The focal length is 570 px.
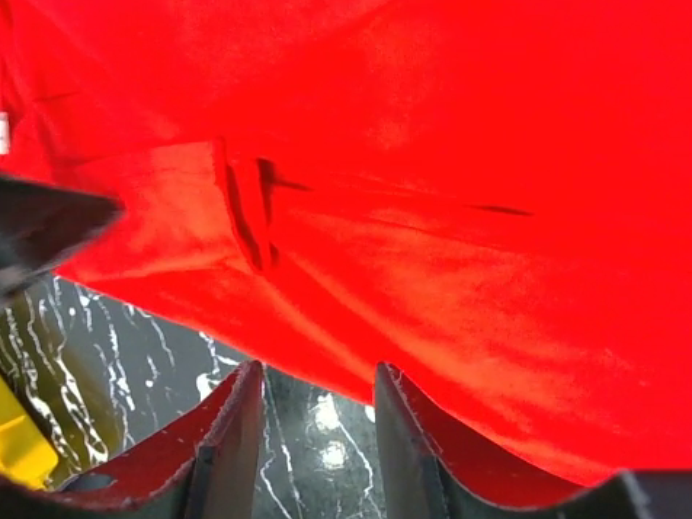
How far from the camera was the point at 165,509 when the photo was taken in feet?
0.20

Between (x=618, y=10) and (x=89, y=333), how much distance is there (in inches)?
15.66

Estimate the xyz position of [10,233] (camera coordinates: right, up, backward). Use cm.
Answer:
(-17.4, 1.4, -28.9)

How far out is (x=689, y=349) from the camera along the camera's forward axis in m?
0.24

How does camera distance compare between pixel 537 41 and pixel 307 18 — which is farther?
pixel 307 18

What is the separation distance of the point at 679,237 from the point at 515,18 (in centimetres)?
11.1

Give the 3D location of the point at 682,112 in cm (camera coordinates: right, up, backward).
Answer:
(12.6, 5.5, -22.2)

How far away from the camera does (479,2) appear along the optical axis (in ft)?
0.81

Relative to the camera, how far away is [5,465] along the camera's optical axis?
0.45 meters

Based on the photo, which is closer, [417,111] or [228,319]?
[417,111]

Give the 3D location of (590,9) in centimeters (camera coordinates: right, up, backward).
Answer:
(9.5, 9.7, -23.0)

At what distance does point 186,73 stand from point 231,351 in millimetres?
169

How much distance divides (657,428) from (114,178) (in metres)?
0.33

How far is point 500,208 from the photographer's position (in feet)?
0.86

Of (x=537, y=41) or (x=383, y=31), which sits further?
(x=383, y=31)

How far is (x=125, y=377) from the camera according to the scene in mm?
424

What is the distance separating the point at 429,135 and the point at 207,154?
0.401 feet

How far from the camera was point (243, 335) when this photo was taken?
343 mm

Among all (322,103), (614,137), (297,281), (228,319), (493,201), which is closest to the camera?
(614,137)

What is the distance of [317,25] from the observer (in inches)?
10.89

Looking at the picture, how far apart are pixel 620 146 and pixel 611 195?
0.78 inches

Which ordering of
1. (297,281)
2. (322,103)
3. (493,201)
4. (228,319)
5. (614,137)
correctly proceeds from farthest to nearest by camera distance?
(228,319), (297,281), (322,103), (493,201), (614,137)

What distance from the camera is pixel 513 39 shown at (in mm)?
244
